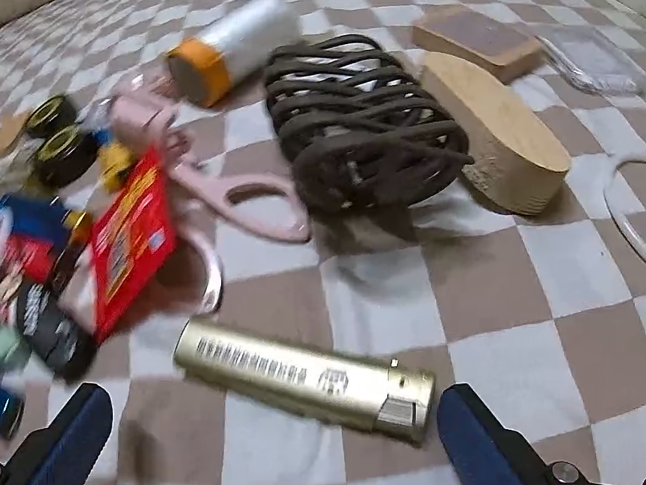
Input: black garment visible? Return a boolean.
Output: false
Input: I'm about to grab the gold lighter at <306, 389>. How wide is it, in millimetres? A rough figure will do.
Output: 21 mm
